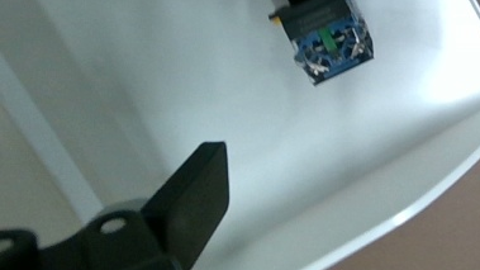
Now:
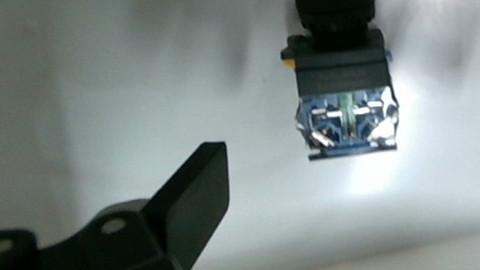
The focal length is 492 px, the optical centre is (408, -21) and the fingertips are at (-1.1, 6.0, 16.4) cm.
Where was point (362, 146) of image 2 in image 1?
[348, 63]
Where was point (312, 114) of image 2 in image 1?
[304, 52]
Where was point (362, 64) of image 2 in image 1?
[325, 3]
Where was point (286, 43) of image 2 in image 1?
[273, 11]
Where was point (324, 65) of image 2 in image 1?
[300, 13]
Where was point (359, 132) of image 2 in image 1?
[342, 54]
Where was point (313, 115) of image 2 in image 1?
[306, 53]
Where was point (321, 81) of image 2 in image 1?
[302, 25]
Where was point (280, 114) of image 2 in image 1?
[291, 71]
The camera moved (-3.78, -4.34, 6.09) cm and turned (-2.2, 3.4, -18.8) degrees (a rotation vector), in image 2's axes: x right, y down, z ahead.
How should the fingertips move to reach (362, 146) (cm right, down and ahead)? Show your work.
In image 1: (348, 63)
Lens distortion: small
With the camera's turn undone = (348, 63) rotated by (2.2, -3.4, 18.8) degrees = (298, 16)
Disparity in y = 16 - 146 = -130 px
Pixels from centre = 16 - (-21) = 37 px
Depth = (focal length · move down - pixels from centre · move ahead) / disparity = (492 · (-4.34) - 37 · 6.09) / (-130) = (-2135.28 - 225.33) / (-130) = -2360.61 / (-130) = 18.2 cm
Right of the camera = (x - centre x) · depth / focal length = (362 - 408) · 18.2 / 492 = -1.7 cm
Down from the camera = (y - centre y) · depth / focal length = (146 - (-21)) · 18.2 / 492 = 6.2 cm
From the fingertips = (right, down, depth) - fingertips = (-1.7, 6.2, 18.2) - (-1.1, 6.0, 16.4) = (-0.6, 0.2, 1.8) cm
Between the fingers? no
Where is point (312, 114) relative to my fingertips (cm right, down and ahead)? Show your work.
In image 1: (304, 52)
Lens distortion: small
With the camera's turn undone = (304, 52) rotated by (2.2, -3.4, 18.8) degrees = (259, -8)
Disparity in y = -8 - 114 = -122 px
Pixels from centre = -8 - (-21) = 13 px
Depth = (focal length · move down - pixels from centre · move ahead) / disparity = (492 · (-4.34) - 13 · 6.09) / (-122) = (-2135.28 - 79.17) / (-122) = -2214.45 / (-122) = 18.2 cm
Right of the camera = (x - centre x) · depth / focal length = (312 - 408) · 18.2 / 492 = -3.6 cm
Down from the camera = (y - centre y) · depth / focal length = (114 - (-21)) · 18.2 / 492 = 5.0 cm
From the fingertips = (right, down, depth) - fingertips = (-3.6, 5.0, 18.2) - (-1.1, 6.0, 16.4) = (-2.5, -1.0, 1.8) cm
Between the fingers? no
